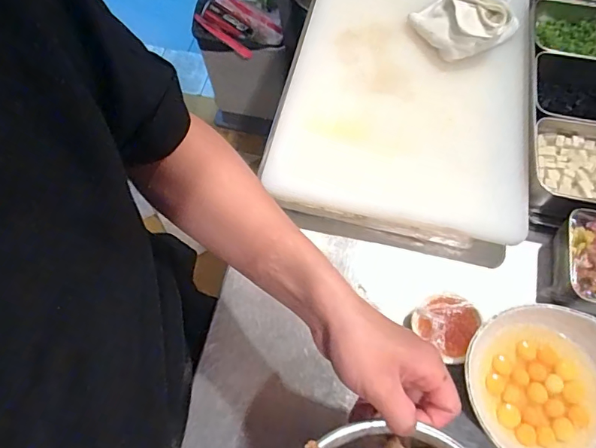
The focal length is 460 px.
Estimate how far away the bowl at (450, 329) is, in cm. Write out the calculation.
Edge pixels: (412, 311), (464, 362)
True span ≈ 7.4 cm
Span in the image = √((464 − 412)² + (362 − 311)²) = 73 px
Depth = focal length × true span / span in the image = 460 × 7.4 / 73 = 46.6 cm
